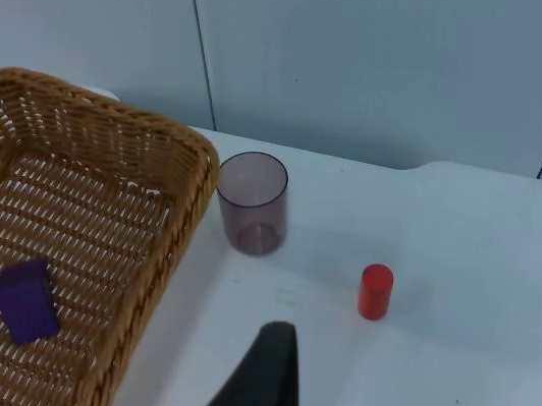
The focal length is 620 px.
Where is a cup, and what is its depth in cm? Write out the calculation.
Pixel: (252, 187)
Opposite edges: (253, 152), (253, 254)
Apparent size = 254 − 152 = 102 px
Actual size ≈ 10.8 cm
Distance = focal length × actual size / apparent size = 620 × 10.8 / 102 = 65.6 cm
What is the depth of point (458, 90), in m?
0.665
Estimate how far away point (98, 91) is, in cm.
81.6
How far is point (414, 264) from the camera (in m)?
0.654
